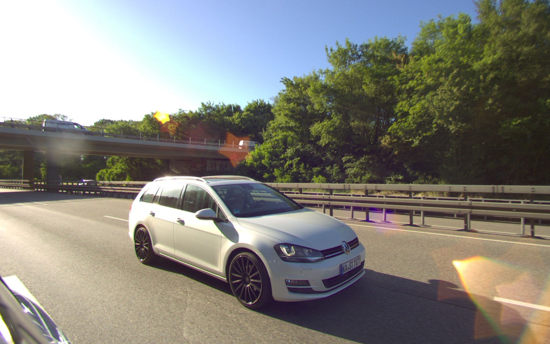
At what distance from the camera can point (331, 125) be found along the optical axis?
28.5m

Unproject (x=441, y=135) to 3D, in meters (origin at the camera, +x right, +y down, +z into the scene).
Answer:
(13.44, -2.87, 23.70)

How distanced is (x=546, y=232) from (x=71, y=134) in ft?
126

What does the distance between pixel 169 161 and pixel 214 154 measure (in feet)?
64.8

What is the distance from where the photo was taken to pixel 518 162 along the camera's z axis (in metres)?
21.0

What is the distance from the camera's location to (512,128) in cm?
1868

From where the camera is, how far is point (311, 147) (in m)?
35.8

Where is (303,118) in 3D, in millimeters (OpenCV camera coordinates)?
(3210, -5908, 32847)

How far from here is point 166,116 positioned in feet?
193

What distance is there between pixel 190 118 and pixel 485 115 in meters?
51.5

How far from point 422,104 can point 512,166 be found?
304 inches

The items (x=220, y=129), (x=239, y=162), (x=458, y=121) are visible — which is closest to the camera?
(x=458, y=121)

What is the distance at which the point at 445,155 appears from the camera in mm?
23002

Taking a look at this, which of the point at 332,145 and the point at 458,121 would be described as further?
the point at 332,145

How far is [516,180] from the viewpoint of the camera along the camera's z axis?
82.8 ft

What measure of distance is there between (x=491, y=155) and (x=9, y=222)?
98.0ft

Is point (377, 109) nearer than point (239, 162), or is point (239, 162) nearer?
point (377, 109)

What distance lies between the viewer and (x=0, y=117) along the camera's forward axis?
2766cm

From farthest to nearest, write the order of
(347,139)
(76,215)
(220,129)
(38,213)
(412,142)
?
1. (220,129)
2. (347,139)
3. (412,142)
4. (38,213)
5. (76,215)

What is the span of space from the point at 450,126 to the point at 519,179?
6578mm

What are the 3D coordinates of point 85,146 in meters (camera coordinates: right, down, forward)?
(-22.59, -2.93, 34.30)

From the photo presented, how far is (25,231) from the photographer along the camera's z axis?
26.9ft

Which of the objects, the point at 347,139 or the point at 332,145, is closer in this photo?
the point at 347,139
